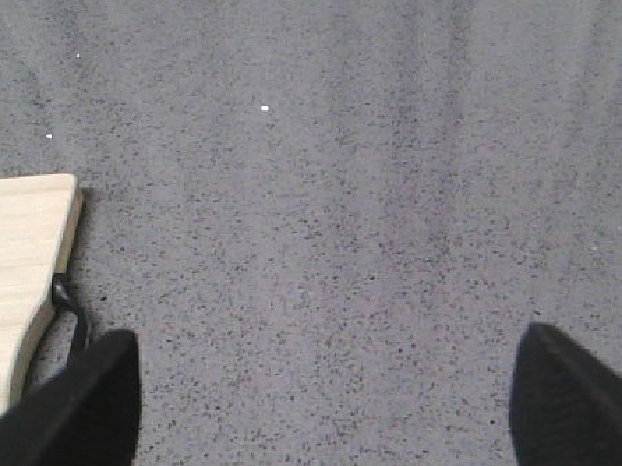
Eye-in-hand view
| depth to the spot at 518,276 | 14.8 in |
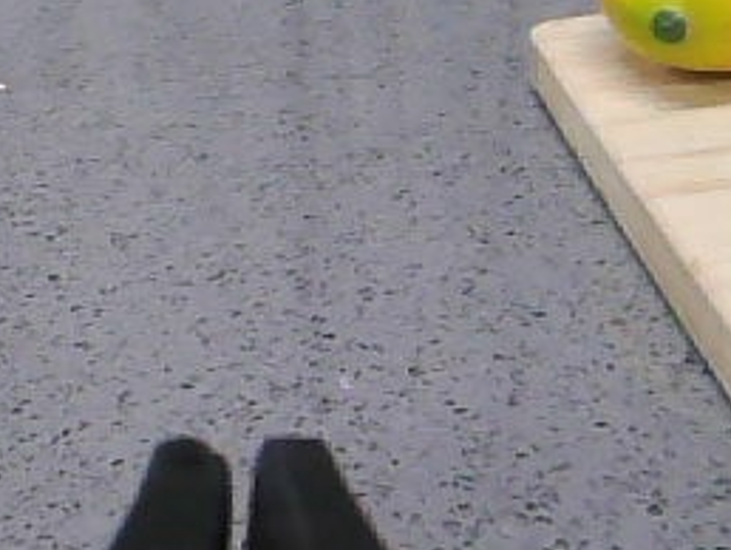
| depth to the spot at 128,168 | 15.5 in |
